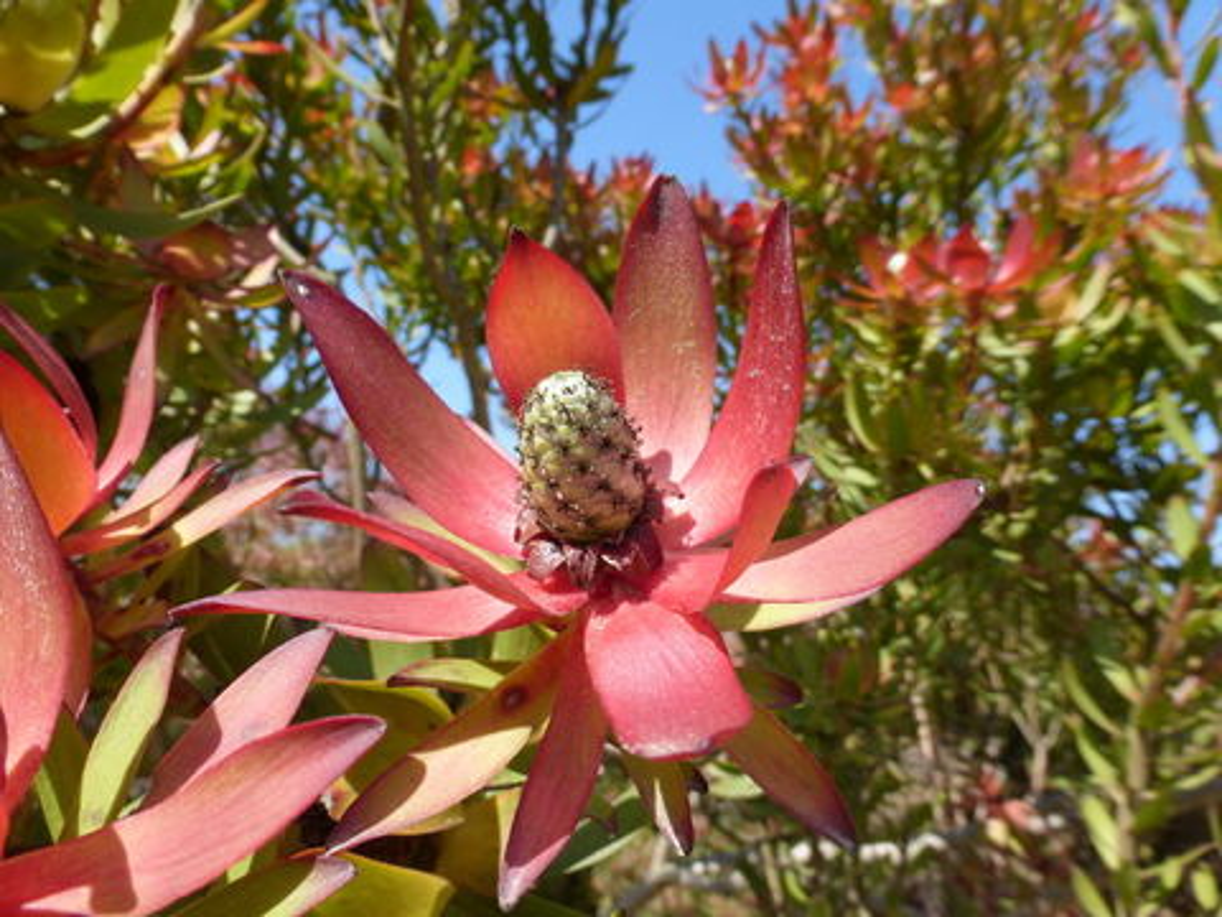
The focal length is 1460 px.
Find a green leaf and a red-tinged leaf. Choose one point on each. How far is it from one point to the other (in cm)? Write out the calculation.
Green leaf: pixel (126, 734), depth ≈ 16.6 cm
Red-tinged leaf: pixel (378, 612), depth ≈ 17.9 cm
Gap in the image plane ≈ 3.0 cm
Depth gap = 17.9 - 16.6 = 1.3 cm
Total distance = √(gap in the image plane² + depth gap²) = √(3.0² + 1.3²) = 3.3 cm
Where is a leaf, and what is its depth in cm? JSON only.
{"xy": [456, 755], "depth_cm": 17.5}
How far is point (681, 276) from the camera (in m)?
0.209
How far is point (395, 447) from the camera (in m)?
0.198
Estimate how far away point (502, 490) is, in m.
0.221
